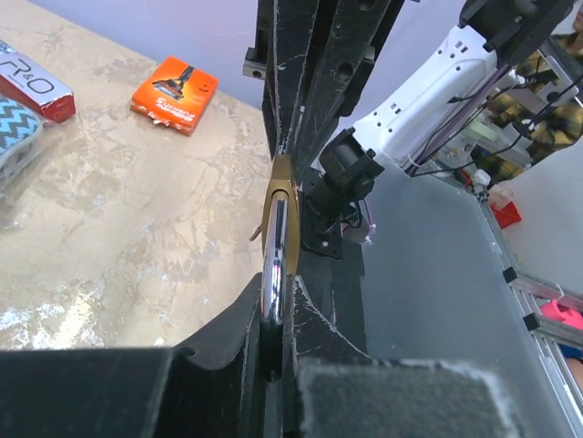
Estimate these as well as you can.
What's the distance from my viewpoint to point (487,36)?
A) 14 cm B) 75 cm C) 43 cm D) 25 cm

C)

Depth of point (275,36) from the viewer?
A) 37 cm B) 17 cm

B)

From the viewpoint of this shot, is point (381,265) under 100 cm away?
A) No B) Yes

B)

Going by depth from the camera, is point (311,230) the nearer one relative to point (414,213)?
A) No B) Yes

B)

